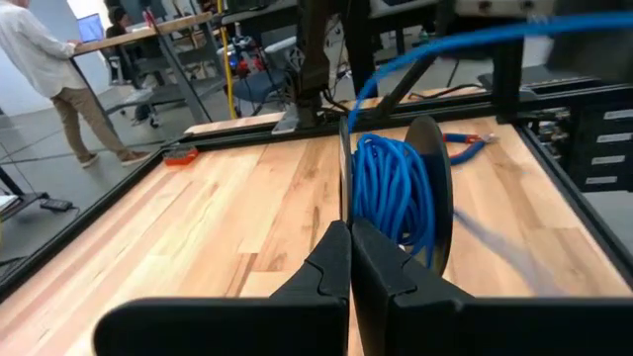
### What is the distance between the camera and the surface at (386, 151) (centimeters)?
12.7 cm

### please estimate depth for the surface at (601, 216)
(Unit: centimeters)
34.2 cm

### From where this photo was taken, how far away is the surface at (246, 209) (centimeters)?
50.5 cm

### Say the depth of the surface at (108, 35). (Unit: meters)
2.883 m

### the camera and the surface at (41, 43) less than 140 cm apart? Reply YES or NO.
NO

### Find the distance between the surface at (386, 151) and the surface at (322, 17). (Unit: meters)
0.461 m

